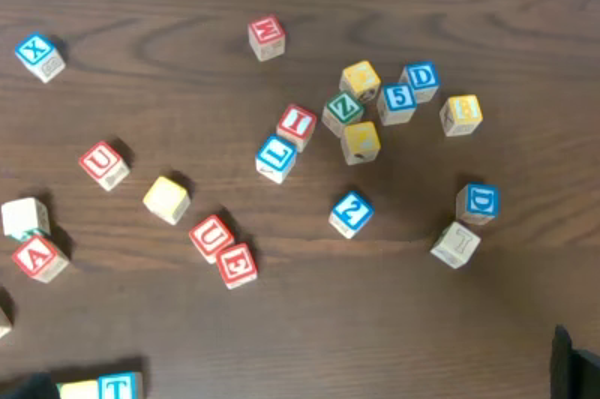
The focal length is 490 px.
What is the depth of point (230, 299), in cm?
46.2
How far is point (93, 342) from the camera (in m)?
0.443
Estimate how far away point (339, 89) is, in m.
0.532
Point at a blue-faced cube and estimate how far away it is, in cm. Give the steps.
Position in the image: (351, 215)
Edge pixels: (337, 228), (365, 199)
Apparent size = √((365 - 337)² + (228 - 199)²) = 40 px
Actual size ≈ 3.8 cm
Distance from the camera = focal length × actual size / apparent size = 490 × 3.8 / 40 = 46.5 cm
